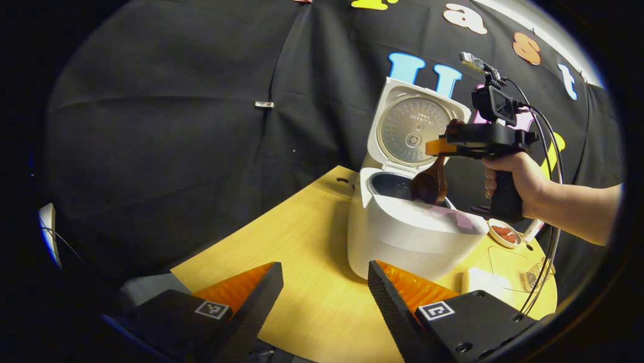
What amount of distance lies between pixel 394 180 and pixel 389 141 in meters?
0.116

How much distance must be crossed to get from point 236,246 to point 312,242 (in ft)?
0.527

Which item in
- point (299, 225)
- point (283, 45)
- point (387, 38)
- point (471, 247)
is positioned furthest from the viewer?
point (283, 45)

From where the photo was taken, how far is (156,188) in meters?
0.513

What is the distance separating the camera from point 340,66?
749mm

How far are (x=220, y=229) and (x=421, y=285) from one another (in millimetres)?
1023

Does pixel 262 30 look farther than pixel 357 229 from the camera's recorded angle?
Yes

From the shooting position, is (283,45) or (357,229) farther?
(283,45)

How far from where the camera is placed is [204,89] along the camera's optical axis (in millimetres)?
532

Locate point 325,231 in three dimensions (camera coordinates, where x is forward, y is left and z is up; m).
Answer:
(0.457, -0.009, -0.137)

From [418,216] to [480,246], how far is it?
51.4 cm

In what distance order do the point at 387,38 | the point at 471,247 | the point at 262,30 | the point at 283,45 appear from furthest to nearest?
the point at 283,45 > the point at 387,38 > the point at 262,30 > the point at 471,247

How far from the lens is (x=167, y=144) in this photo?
498 millimetres

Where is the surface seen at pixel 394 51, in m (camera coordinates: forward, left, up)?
(0.655, -0.327, 0.657)

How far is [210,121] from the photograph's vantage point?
0.626 meters

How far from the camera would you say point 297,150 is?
0.962 m

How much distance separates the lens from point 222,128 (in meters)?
0.695

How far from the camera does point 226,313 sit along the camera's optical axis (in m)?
0.063

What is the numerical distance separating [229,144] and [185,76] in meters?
0.391

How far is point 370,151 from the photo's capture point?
0.491 metres

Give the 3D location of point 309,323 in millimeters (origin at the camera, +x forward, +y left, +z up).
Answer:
(221, 19, -243)

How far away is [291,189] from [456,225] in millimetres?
889

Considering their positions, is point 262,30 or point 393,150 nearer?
point 393,150
